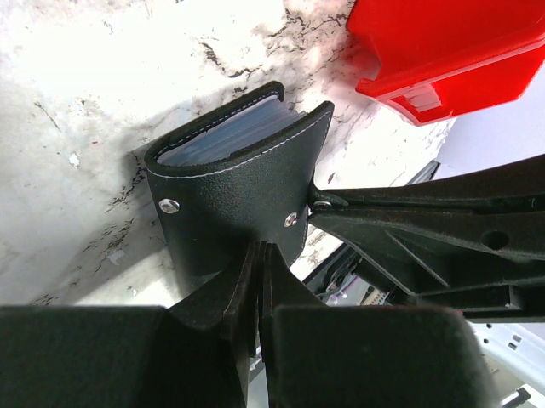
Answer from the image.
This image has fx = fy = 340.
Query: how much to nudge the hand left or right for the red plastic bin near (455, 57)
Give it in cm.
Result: Right by 7.7 cm.
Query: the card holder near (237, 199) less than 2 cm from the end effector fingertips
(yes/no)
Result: No.
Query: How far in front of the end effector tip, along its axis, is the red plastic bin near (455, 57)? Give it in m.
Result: 0.046 m.
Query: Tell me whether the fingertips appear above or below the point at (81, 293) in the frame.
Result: Above.
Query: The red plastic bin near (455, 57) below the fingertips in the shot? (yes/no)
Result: No.
